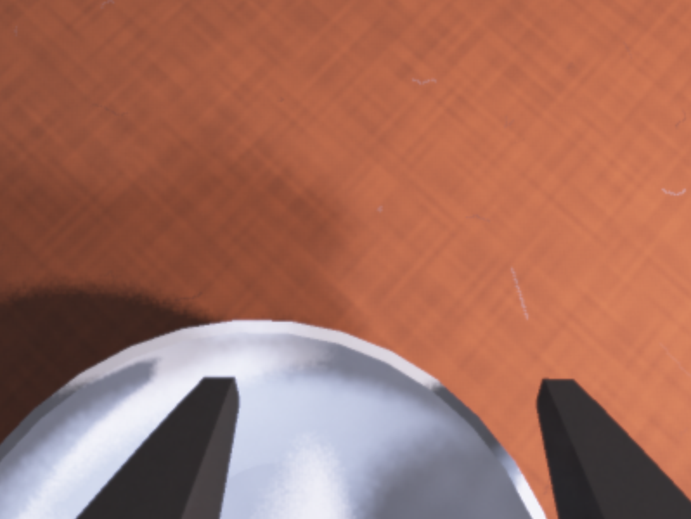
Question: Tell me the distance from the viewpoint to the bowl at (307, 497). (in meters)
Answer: 0.191 meters

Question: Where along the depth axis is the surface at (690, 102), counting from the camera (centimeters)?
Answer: 20.4 centimeters

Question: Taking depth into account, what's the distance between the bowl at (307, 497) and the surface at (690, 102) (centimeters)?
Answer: 20.3 centimeters

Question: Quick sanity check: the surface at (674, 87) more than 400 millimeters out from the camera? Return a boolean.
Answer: False

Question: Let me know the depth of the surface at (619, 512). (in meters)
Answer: 0.099 meters

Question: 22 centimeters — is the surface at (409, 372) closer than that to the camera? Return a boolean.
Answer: True

